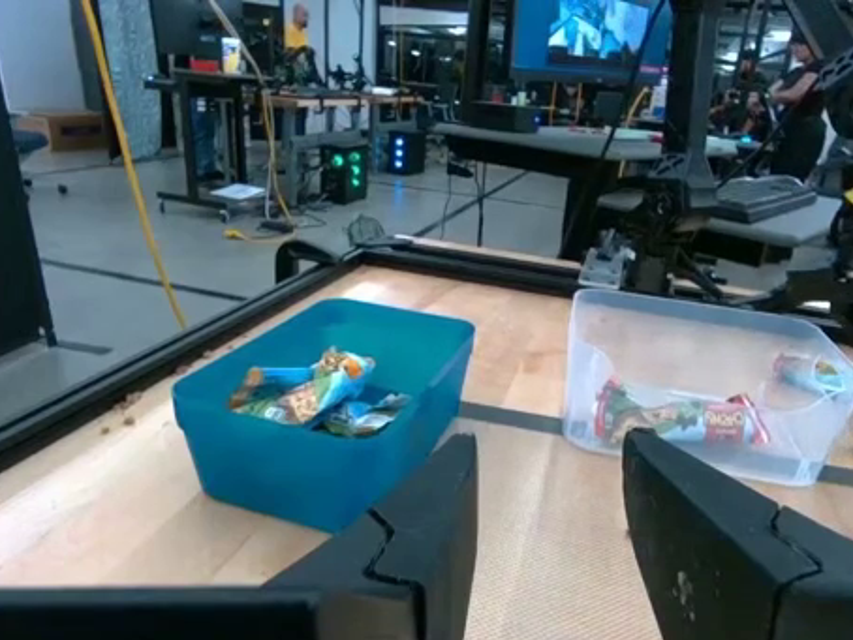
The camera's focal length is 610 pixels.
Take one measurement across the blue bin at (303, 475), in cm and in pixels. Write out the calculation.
Physical span: about 19.9 cm
Opposite edges: (204, 486), (473, 336)
Span in pixels = sqrt((473 - 204)^2 + (486 - 336)^2) = 308 px
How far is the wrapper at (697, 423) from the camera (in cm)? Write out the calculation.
Physical span: about 11.4 cm
Opposite edges: (596, 410), (767, 432)
Span in pixels = sqrt((767 - 596)^2 + (432 - 410)^2) = 172 px
Depth = focal length * physical span / span in pixels = 610 * 11.4 / 172 = 40.4 cm
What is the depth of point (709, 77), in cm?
63.9
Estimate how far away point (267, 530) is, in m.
0.326
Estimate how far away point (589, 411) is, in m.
0.430
